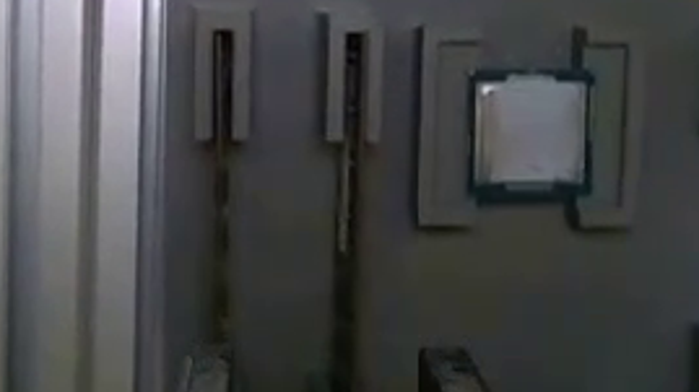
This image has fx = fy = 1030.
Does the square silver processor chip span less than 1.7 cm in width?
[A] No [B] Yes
A
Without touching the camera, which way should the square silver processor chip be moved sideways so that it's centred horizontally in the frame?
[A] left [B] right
A
